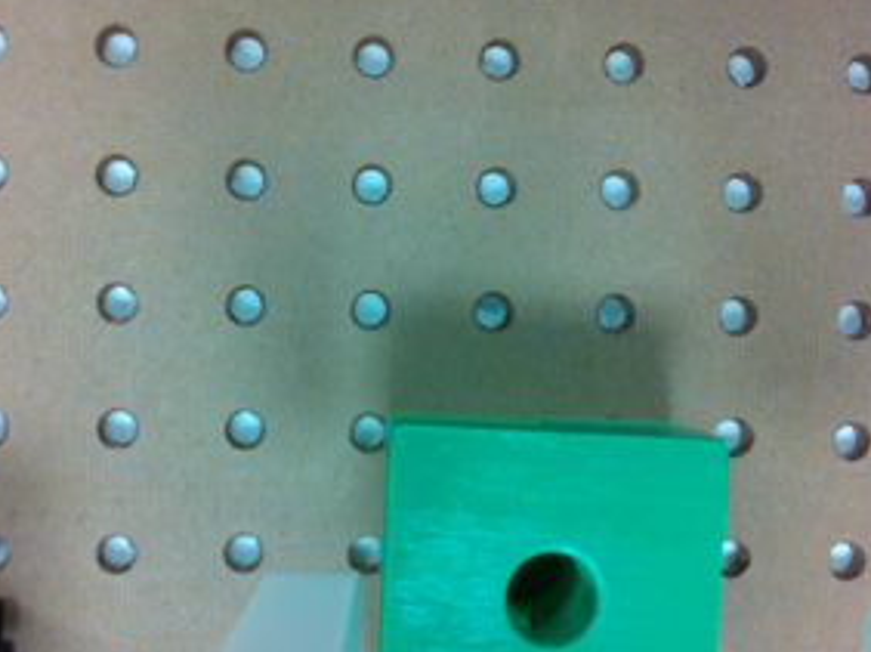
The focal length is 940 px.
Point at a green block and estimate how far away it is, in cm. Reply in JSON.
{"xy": [551, 597], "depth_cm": 18.6}
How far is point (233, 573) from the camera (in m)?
0.19
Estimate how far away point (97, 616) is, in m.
0.19
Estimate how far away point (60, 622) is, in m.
0.19
